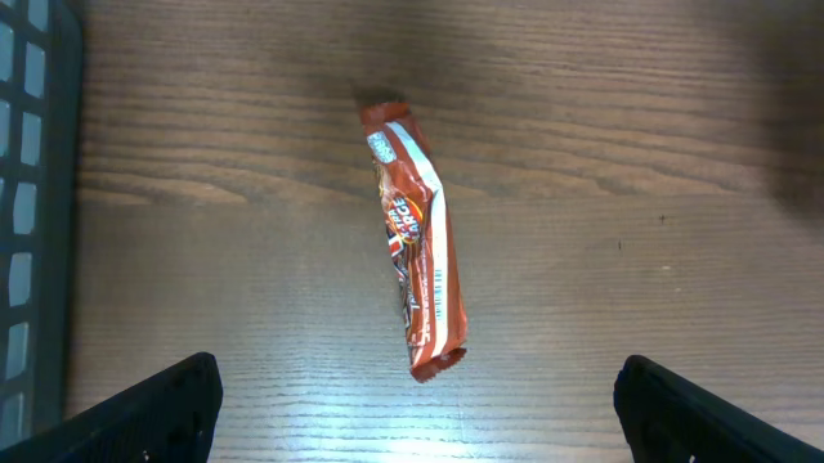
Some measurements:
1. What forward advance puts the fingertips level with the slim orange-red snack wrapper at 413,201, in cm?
16.9
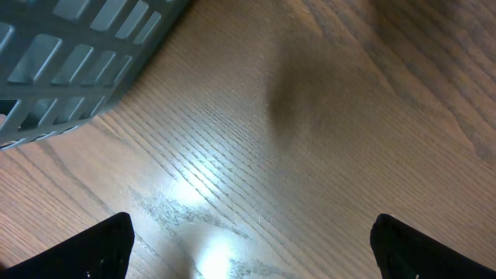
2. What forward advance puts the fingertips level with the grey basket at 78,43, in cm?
6.2
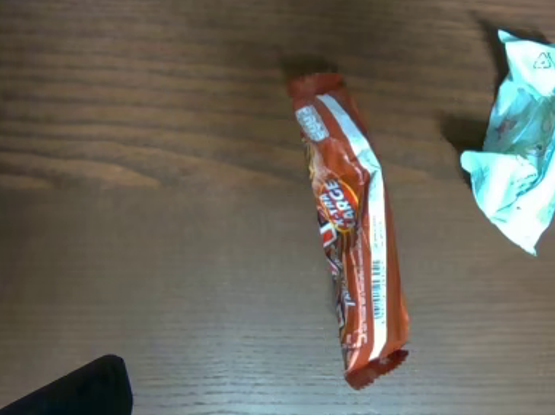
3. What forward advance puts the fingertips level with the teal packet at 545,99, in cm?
18.8
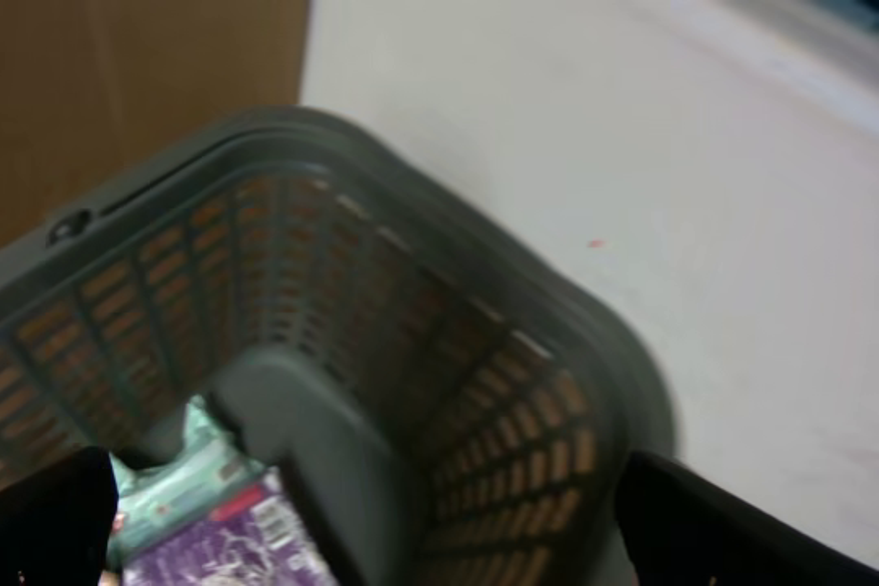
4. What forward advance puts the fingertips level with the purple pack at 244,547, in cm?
17.8
